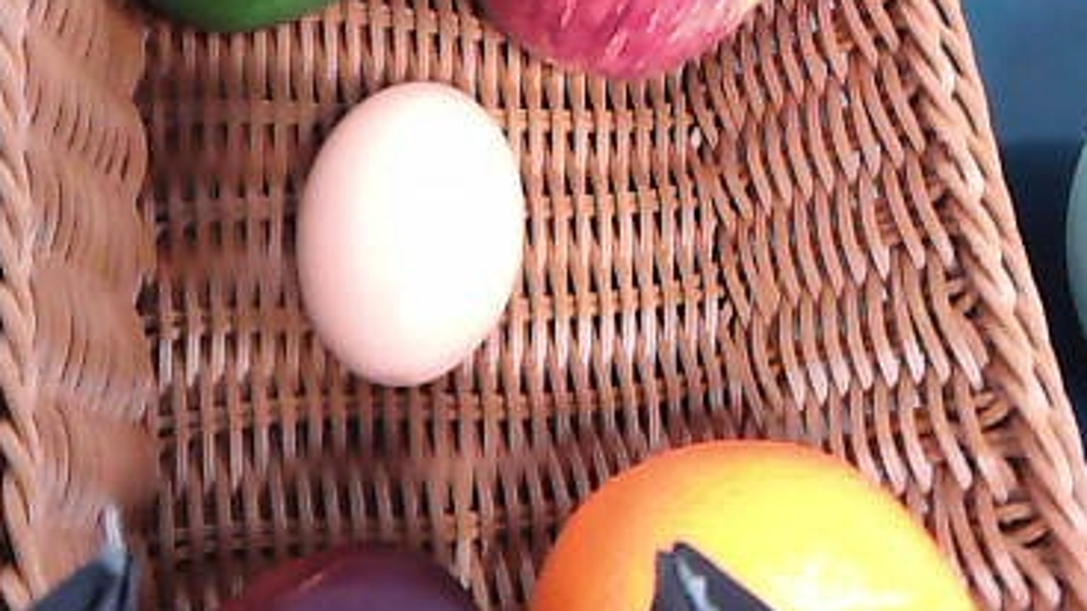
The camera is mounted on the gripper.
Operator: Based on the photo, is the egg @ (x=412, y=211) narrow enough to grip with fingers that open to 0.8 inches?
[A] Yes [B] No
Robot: B
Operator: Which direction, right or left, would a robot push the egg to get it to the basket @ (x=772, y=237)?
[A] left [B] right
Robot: B
